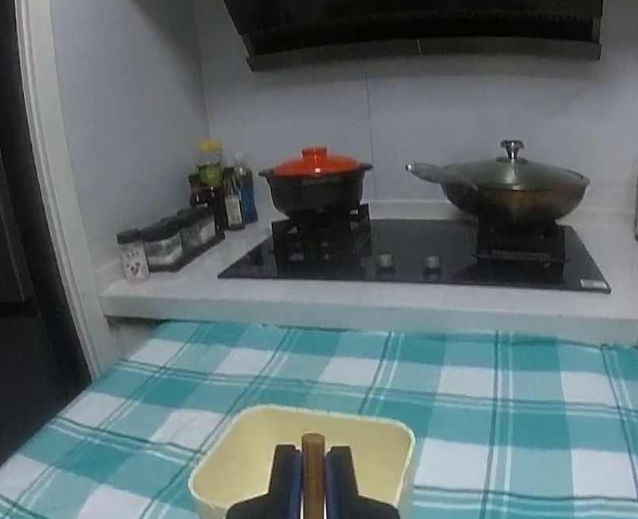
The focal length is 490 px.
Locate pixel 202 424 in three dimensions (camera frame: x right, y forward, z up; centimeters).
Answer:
(-15.4, 60.8, -21.5)

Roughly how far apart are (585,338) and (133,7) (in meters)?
1.201

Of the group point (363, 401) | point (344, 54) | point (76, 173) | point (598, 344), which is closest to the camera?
point (363, 401)

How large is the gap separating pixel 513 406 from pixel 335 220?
0.611 metres

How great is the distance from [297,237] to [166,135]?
46.8 centimetres

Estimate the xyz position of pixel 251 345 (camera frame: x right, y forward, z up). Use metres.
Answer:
(-0.113, 0.808, -0.143)

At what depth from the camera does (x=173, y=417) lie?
63.1cm

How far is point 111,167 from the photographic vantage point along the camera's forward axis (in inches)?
39.57

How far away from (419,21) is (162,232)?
76.9cm

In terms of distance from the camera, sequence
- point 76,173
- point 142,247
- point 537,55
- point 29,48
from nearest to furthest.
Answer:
point 29,48 → point 76,173 → point 142,247 → point 537,55

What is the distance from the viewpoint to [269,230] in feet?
4.228

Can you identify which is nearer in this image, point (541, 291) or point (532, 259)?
point (541, 291)

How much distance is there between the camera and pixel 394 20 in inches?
41.31

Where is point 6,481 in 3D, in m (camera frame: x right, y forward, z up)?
(-0.413, 0.498, -0.276)

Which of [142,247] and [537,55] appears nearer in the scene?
[142,247]

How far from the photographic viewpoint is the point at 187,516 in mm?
452

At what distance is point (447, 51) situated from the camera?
44.68 inches

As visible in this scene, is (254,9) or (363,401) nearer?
(363,401)

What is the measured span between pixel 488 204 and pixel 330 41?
0.576 meters

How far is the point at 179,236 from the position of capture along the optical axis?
109.4 centimetres

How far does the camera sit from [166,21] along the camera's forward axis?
3.822 ft

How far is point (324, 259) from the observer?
101.9 centimetres

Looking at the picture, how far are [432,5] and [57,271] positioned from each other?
3.238 ft
